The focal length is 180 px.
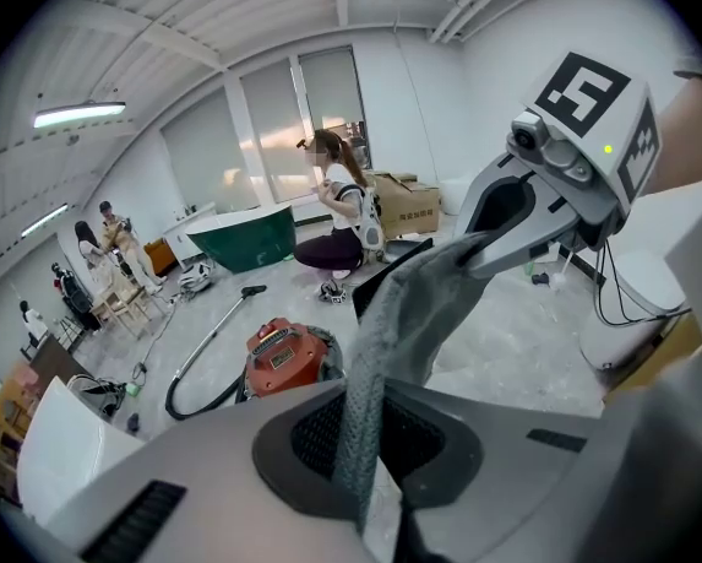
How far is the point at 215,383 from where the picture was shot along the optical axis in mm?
864

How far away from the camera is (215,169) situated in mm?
2445

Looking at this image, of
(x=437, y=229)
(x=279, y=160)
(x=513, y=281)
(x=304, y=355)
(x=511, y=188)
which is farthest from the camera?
(x=279, y=160)

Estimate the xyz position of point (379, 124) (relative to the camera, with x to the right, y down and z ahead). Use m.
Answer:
(0.382, -2.282, 2.218)

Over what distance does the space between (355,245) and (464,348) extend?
0.997m

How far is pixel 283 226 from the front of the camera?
183.6 cm

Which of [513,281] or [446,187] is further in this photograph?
[446,187]

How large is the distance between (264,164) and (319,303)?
261.2cm

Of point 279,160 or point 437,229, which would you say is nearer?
point 437,229

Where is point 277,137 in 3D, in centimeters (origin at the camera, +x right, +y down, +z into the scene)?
(-112.4, -217.3, 232.7)

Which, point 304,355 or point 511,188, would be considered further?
point 304,355

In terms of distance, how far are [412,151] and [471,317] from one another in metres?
2.612

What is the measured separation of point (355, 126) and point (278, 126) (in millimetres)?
1152

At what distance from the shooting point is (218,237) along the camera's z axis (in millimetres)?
1650

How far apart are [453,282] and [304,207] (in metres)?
3.112

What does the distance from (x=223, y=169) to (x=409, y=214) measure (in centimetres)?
300.1

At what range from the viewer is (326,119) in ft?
7.475

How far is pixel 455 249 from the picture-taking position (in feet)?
0.443

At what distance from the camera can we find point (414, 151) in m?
2.374

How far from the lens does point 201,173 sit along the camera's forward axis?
2.436m

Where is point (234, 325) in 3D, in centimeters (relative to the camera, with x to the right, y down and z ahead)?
(-88.1, 32.6, 125.4)

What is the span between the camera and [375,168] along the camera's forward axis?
260.3 centimetres

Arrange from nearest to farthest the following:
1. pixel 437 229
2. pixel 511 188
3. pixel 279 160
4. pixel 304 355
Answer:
1. pixel 511 188
2. pixel 304 355
3. pixel 437 229
4. pixel 279 160
